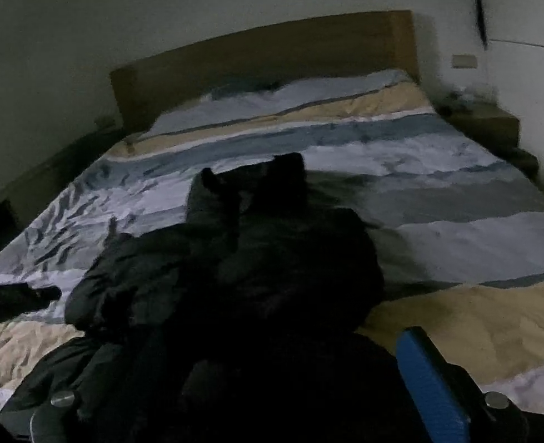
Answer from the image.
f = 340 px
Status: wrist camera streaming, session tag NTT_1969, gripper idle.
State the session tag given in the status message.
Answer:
The session tag is NTT_1969.
What's the depth of the black jacket seen at [272, 268] in this frame, in metres?
Answer:
The black jacket seen at [272, 268] sits about 0.42 meters away.
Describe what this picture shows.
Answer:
A dim bedroom with dark clothing spread over a bed that has striped bedding and a brown headboard.
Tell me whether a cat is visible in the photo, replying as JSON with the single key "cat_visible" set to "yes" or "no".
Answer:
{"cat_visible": "no"}
From the camera's point of view, is the point seen at [488, 122] or the wooden headboard seen at [266, 62] farther away?
Answer:
It's the wooden headboard.
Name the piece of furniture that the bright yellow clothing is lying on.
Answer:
A bed, but the clothing is black.
Compute the depth of the striped duvet seen at [494, 240] in camera coordinates. Answer in metres.
Answer:
Looks like 0.53 meters.
